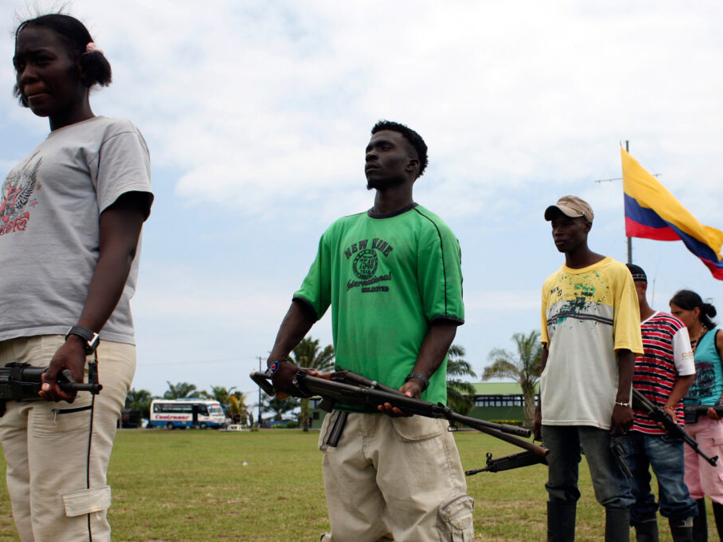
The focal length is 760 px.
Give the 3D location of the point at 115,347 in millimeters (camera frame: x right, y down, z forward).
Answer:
(-849, 264, 2693)

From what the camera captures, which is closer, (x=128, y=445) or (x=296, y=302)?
(x=296, y=302)

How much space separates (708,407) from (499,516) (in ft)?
7.80

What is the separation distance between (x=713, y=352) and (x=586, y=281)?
223 cm

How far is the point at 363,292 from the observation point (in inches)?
125

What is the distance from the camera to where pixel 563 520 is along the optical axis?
421 centimetres

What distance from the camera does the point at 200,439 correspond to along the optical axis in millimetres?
32438

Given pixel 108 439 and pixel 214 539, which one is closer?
pixel 108 439

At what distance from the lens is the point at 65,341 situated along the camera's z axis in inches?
98.3

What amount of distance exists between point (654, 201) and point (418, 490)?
12.5 m

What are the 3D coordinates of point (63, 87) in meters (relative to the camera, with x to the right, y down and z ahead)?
(-1.11, -0.69, 2.93)

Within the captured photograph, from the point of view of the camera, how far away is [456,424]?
312cm

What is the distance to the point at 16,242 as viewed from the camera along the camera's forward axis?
107 inches

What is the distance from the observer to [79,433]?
98.8 inches

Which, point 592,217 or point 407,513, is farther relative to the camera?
point 592,217

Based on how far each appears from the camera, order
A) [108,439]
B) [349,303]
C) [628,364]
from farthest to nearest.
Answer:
[628,364]
[349,303]
[108,439]

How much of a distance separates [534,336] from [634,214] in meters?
26.2

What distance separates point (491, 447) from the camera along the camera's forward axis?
21.5 metres

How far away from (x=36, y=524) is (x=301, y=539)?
3830mm

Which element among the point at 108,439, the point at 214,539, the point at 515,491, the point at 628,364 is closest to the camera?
the point at 108,439

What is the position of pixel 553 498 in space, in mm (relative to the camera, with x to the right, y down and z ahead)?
(1099, 1299, 4291)

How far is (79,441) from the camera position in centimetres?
251

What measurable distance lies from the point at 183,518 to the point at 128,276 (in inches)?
207
